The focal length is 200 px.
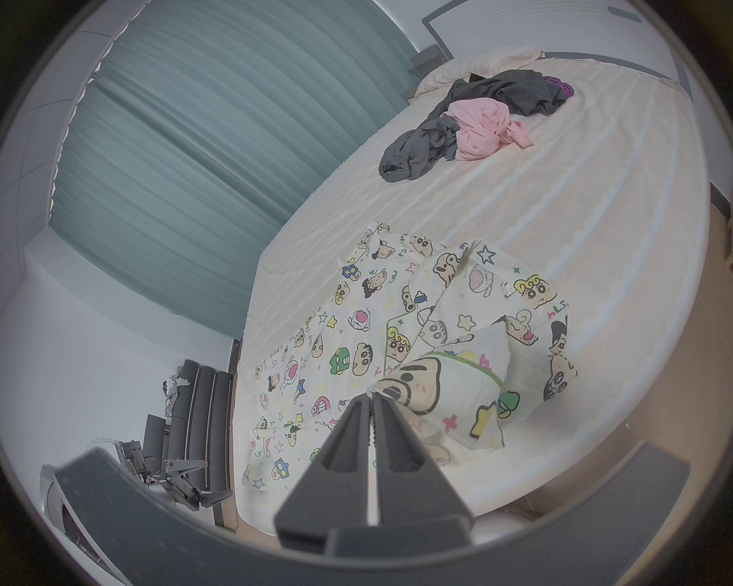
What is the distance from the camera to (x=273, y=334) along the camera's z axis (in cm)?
56.7

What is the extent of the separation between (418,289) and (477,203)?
0.186 metres

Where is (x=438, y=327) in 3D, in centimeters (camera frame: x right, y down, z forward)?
(9.5, 4.4, 24.8)

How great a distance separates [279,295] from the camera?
67.5 centimetres

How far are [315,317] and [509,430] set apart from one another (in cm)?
39.2

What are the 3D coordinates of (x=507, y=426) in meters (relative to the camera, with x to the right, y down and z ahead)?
(0.133, 0.125, 0.140)

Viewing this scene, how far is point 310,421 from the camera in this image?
28.7 centimetres

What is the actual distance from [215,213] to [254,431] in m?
1.642

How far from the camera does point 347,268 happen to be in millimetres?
428

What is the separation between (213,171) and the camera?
1.078 metres

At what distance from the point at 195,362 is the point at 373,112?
2.756m

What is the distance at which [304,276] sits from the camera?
59.4 centimetres

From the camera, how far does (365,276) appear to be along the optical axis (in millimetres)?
385

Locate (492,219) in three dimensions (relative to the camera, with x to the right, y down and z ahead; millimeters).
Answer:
(194, -114, 261)

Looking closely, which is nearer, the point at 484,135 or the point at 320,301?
the point at 484,135

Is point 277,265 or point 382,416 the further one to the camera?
point 277,265

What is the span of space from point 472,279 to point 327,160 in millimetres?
1517

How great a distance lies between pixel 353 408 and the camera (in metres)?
0.075

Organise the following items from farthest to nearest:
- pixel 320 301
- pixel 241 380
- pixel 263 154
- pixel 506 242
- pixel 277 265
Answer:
pixel 263 154
pixel 277 265
pixel 241 380
pixel 320 301
pixel 506 242

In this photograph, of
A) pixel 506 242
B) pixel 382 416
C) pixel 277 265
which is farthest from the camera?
pixel 277 265

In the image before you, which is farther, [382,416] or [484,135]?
[484,135]

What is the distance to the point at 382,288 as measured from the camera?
339 mm

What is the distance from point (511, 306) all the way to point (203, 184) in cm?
187.0
